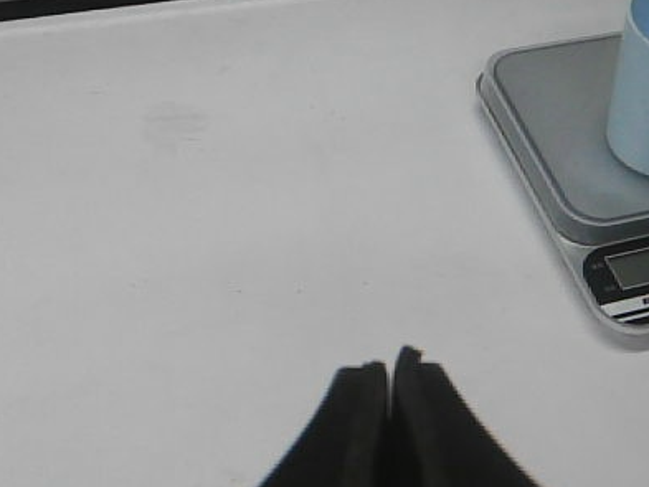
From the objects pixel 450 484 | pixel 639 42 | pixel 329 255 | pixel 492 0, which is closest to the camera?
pixel 450 484

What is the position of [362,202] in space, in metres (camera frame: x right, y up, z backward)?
(0.022, 0.024, -0.465)

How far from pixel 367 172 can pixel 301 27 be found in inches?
5.85

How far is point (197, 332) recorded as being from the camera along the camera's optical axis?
1.349 feet

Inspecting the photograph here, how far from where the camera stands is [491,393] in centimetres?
38.4

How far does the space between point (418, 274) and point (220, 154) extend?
0.480 ft

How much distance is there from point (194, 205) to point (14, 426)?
149 millimetres

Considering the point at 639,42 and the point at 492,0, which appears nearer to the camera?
the point at 639,42

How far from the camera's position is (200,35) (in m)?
0.566

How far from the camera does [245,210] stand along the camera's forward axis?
46.2cm

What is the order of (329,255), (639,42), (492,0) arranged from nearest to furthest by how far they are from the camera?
(639,42), (329,255), (492,0)

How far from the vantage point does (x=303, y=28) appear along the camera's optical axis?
569mm

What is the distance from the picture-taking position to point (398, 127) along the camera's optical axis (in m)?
0.503

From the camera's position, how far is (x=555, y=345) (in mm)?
398

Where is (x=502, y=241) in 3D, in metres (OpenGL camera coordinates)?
(0.099, 0.001, -0.442)

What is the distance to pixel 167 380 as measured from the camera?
39.5 cm

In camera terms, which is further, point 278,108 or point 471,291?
point 278,108

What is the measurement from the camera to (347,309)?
417 mm

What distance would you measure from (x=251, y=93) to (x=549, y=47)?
0.191 m

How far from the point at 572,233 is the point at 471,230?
0.190 feet

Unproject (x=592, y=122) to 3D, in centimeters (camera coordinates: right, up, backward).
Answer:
(15.1, 6.8, -44.8)

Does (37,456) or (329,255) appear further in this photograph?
(329,255)

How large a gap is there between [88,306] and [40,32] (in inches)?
9.50
